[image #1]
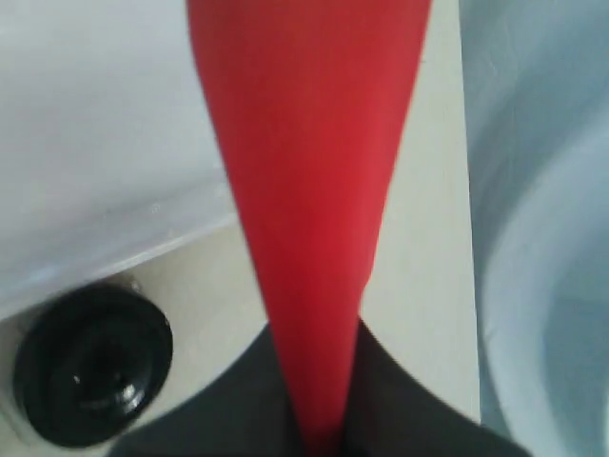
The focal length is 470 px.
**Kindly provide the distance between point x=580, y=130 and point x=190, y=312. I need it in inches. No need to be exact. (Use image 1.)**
32 inches.

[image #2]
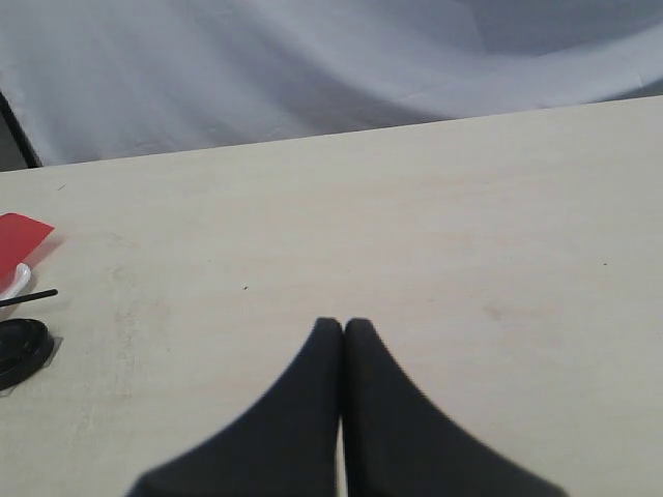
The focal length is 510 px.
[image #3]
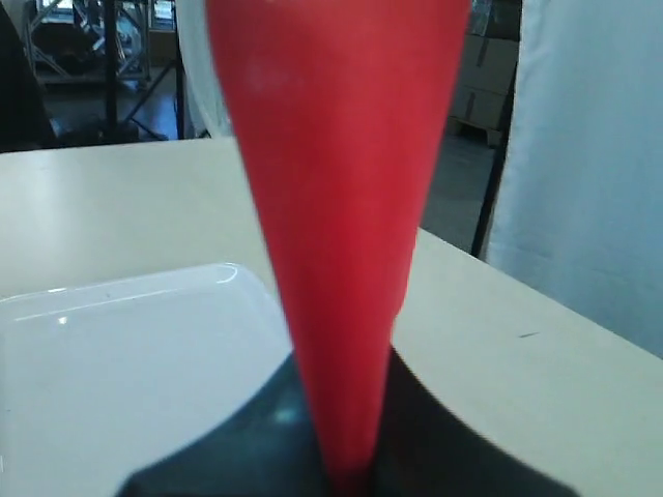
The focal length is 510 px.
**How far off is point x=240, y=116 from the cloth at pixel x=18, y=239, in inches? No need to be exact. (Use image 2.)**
29 inches.

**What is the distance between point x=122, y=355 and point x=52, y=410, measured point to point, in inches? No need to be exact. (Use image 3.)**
2 inches.

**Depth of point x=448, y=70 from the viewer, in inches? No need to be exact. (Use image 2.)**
45 inches.

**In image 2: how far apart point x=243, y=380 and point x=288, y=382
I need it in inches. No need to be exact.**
11 inches.

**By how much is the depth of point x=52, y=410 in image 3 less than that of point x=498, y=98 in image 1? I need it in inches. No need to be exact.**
24 inches.

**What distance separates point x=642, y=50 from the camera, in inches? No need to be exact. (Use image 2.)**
45 inches.

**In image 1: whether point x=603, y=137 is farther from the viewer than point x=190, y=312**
Yes.

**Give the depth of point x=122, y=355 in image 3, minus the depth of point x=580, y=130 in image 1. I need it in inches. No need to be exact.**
-19 inches.

